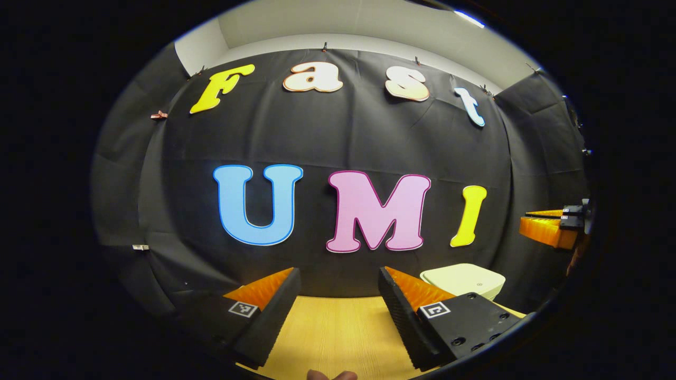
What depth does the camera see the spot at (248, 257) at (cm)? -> Somewhere near 53.4 centimetres.
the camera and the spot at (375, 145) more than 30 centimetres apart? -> Yep.
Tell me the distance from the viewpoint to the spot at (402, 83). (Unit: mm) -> Maybe 550 millimetres.
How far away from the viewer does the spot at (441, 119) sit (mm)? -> 549 millimetres.
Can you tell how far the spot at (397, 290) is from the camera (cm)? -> Maybe 8.4 centimetres.
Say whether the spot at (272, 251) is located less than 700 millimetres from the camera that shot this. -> Yep.
